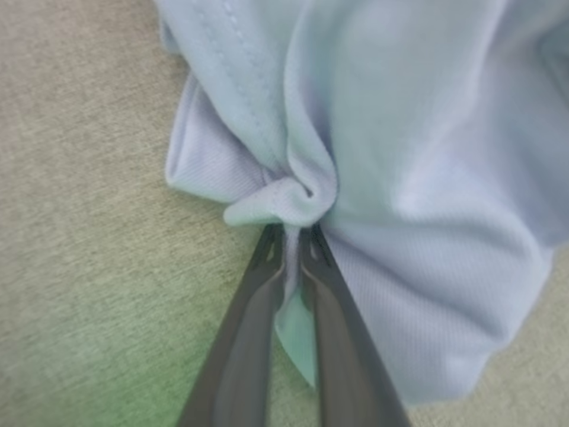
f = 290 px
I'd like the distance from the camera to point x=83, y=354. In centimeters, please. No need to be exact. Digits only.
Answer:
8
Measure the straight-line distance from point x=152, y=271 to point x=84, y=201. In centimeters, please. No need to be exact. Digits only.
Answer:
3
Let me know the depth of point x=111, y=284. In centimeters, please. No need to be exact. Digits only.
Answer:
8
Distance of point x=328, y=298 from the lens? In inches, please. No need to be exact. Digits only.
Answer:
3
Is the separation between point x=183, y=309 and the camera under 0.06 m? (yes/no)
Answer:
no
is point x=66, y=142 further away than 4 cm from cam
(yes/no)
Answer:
yes
